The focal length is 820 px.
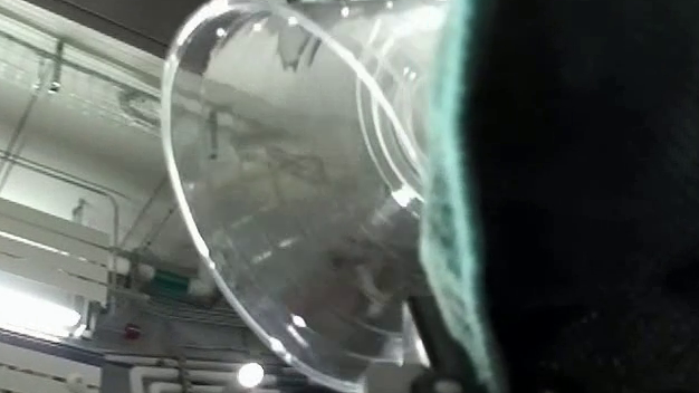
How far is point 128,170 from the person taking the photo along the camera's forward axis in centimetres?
467.5

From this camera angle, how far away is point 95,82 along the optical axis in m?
4.443

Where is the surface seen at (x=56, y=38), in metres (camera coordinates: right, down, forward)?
(-1.555, -0.835, 4.329)

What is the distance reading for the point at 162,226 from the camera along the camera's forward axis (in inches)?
186.17

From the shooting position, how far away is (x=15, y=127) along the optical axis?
450.0 centimetres

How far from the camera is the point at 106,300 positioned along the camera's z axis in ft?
14.610

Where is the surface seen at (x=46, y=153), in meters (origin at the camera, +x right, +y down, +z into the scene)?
(-1.716, -0.243, 4.568)

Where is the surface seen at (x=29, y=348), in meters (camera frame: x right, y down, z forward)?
(-1.513, 0.719, 3.746)

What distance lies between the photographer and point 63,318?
421.0 cm

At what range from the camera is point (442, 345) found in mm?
143

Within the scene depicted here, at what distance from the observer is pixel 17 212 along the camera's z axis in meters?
4.450

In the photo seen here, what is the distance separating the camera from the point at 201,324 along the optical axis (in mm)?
4710

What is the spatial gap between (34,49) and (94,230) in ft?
3.450

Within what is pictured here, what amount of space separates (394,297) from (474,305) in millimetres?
104
